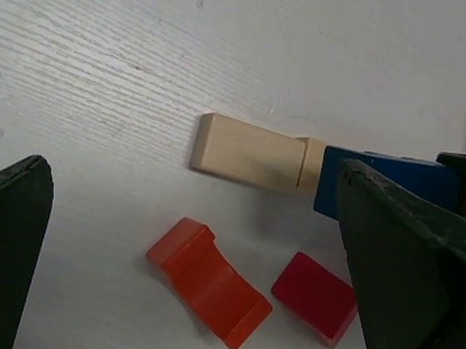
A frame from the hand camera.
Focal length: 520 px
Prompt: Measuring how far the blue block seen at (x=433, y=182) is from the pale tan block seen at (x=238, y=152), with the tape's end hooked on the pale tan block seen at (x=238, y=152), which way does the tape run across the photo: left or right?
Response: right

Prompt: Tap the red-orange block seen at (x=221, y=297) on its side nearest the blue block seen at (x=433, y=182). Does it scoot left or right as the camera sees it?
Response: left

